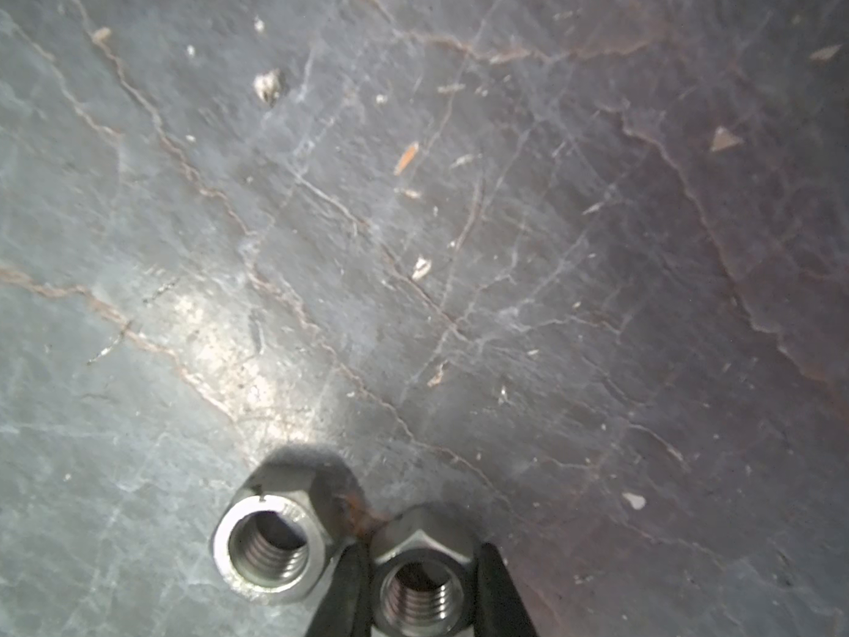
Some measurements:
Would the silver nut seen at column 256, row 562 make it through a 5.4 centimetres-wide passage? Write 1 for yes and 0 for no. 1
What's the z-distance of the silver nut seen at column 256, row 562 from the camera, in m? 0.089
